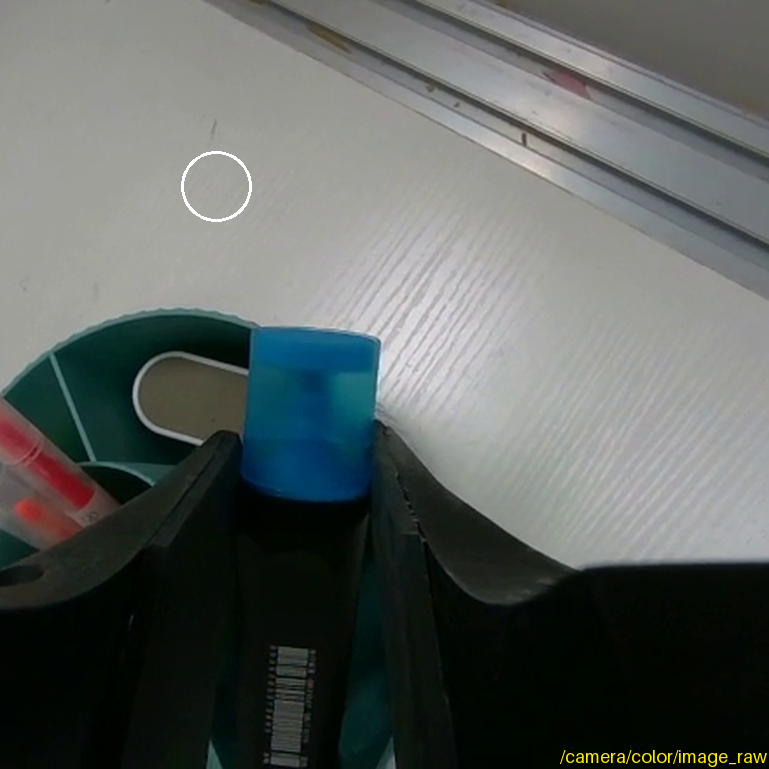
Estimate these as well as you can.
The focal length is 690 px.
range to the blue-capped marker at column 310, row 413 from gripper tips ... 0.8 inches
